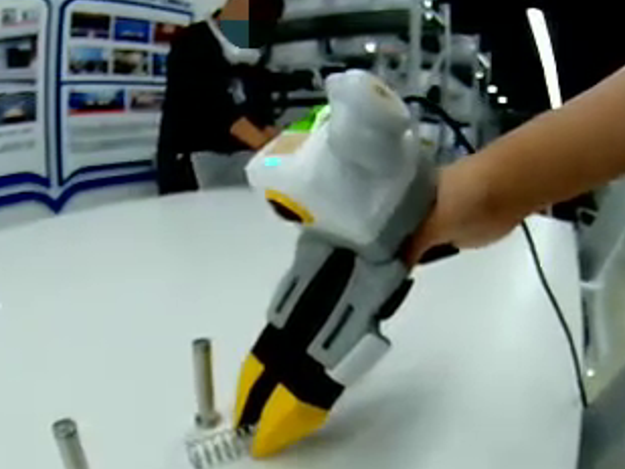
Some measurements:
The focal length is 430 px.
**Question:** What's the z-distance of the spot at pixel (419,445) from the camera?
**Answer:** 0.24 meters

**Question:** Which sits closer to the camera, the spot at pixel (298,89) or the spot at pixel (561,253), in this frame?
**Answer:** the spot at pixel (561,253)

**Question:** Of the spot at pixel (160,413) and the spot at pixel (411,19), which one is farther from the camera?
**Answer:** the spot at pixel (411,19)

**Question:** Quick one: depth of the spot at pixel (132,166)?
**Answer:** 2.46 meters

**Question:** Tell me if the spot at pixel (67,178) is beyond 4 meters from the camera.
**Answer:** no

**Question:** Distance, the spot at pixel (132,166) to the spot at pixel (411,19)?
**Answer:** 1.83 meters

